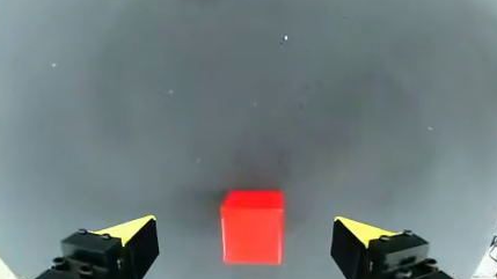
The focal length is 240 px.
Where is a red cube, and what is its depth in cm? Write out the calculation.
Pixel: (250, 213)
Edges: (221, 228), (283, 228)
Size in pixels = 283 - 221 = 62 px
Real size ≈ 2.9 cm
Depth = focal length × real size / size in pixels = 240 × 2.9 / 62 = 11.2 cm
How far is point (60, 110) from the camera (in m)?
0.16
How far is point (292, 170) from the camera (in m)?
0.14
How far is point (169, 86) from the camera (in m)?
0.14
